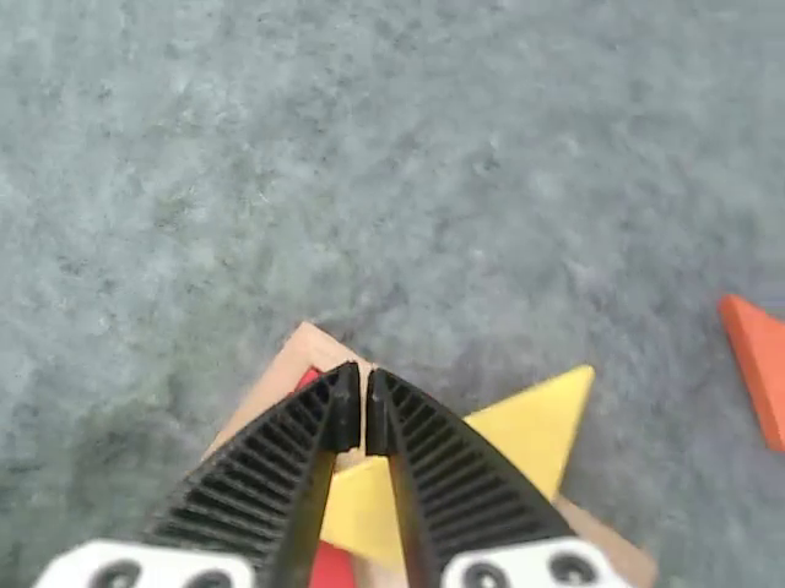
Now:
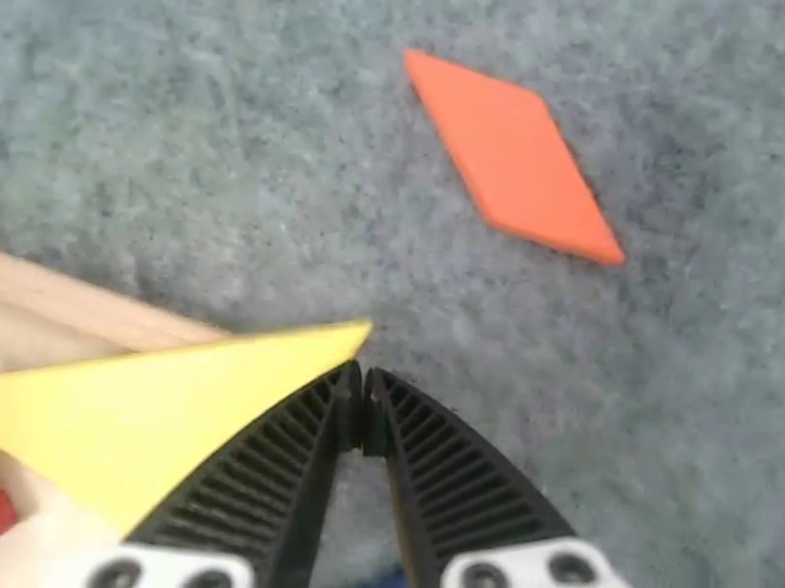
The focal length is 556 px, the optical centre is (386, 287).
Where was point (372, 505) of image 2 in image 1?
out of view
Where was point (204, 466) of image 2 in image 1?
on the gripper
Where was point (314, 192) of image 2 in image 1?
[628, 388]
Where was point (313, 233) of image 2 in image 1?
[622, 421]
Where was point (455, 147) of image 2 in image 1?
[759, 383]
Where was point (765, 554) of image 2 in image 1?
out of view
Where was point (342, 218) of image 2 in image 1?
[648, 415]
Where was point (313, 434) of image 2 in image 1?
on the gripper
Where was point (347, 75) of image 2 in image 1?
[669, 299]
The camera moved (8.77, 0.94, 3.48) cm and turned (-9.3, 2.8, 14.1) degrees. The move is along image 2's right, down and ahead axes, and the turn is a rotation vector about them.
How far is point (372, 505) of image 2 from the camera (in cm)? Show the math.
Same point in image 1: out of view, so can't triangulate
Depth by eye ≈ 14.2 cm
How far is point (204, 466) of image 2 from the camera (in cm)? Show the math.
Same point in image 1: it moves with the camera, so can't triangulate
Depth by eye ≈ 9.4 cm
